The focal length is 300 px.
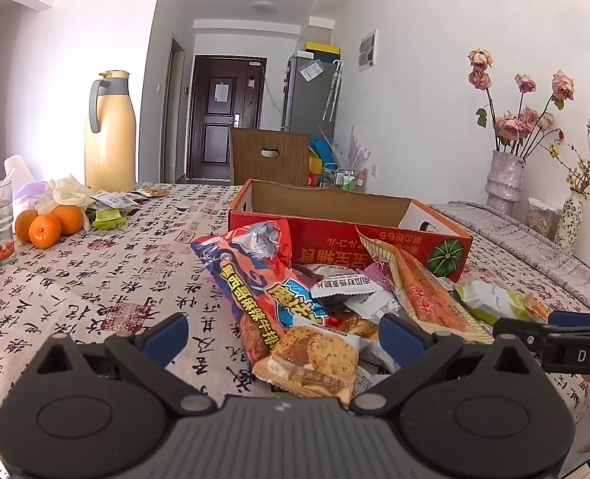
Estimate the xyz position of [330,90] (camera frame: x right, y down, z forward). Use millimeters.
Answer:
(407, -1647, 2992)

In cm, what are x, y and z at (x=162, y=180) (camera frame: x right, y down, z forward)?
(-166.5, -74.9, 345.9)

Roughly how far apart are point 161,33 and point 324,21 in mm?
2083

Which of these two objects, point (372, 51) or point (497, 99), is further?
point (372, 51)

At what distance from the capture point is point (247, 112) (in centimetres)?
452.5

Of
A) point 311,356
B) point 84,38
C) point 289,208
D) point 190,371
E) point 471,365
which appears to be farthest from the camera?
point 84,38

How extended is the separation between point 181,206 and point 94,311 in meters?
0.389

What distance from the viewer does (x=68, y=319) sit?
0.688 feet

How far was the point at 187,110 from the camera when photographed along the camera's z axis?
427.7cm

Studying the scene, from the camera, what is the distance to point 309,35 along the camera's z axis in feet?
10.779

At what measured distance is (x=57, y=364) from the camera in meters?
0.065

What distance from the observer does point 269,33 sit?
3.891 m

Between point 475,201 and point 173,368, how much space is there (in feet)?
4.166

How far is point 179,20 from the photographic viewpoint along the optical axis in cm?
285.7

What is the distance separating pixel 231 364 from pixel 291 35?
16.372ft

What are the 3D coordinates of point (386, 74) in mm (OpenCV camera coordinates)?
(683, -1213, 1881)

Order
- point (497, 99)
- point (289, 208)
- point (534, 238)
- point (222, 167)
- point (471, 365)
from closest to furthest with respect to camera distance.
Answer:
point (471, 365)
point (289, 208)
point (534, 238)
point (497, 99)
point (222, 167)

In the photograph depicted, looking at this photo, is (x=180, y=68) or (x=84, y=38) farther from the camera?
(x=180, y=68)

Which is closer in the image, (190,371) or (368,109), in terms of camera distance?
(190,371)

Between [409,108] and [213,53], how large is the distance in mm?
3828

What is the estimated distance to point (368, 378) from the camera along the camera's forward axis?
0.189 m

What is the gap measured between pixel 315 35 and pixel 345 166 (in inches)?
81.14

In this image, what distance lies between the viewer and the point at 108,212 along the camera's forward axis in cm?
44.1
